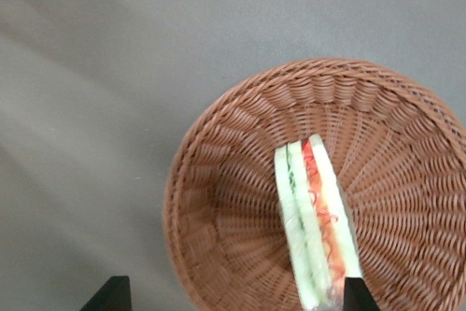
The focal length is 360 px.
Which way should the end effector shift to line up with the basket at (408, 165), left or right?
Right, I think.
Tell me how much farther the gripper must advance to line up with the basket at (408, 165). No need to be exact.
20 cm or so.
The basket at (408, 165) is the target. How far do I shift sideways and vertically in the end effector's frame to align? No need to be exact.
Go 15 cm right and 2 cm up.
